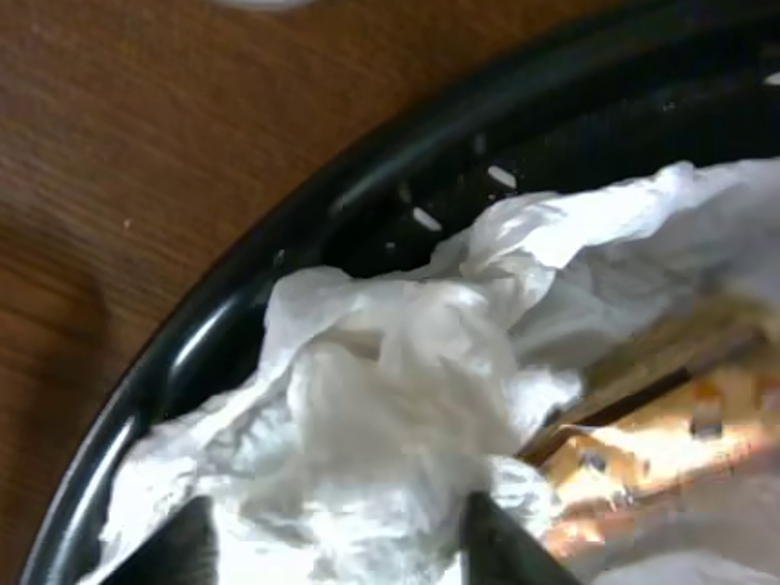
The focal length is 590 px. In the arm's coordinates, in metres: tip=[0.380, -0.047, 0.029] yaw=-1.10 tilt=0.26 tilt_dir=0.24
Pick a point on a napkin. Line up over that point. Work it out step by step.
Napkin: at (396, 381)
Where the gripper would land: (338, 525)
Error right in the image ~ 0.008 m
Error up in the image ~ 0.025 m
Image right, in the arm's axes = (cos(yaw), sin(yaw)) = (cos(-1.10), sin(-1.10)) = (0.454, -0.891)
Image up, in the arm's axes = (-sin(yaw), cos(yaw)) = (0.891, 0.454)
Move = error right * image right + error up * image up = 0.008 * (0.454, -0.891) + 0.025 * (0.891, 0.454) = (0.026, 0.004) m
Goal = tip + move = (0.380, -0.047) + (0.026, 0.004) = (0.406, -0.043) m
Distance to move = sqrt(0.026**2 + 0.004**2) = 0.026 m
Lined up already (within 0.02 m)? 0.026 >= 0.02, so no
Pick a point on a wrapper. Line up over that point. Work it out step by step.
Wrapper: at (680, 434)
Where the gripper would land: (338, 525)
Error right in the image ~ 0.057 m
Error up in the image ~ 0.013 m
Image right, in the arm's axes = (cos(yaw), sin(yaw)) = (cos(-1.10), sin(-1.10)) = (0.454, -0.891)
Image up, in the arm's axes = (-sin(yaw), cos(yaw)) = (0.891, 0.454)
Move = error right * image right + error up * image up = 0.057 * (0.454, -0.891) + 0.013 * (0.891, 0.454) = (0.037, -0.045) m
Goal = tip + move = (0.380, -0.047) + (0.037, -0.045) = (0.417, -0.092) m
Distance to move = sqrt(0.037**2 + (-0.045)**2) = 0.058 m
Lined up already (within 0.02 m)? 0.058 >= 0.02, so no
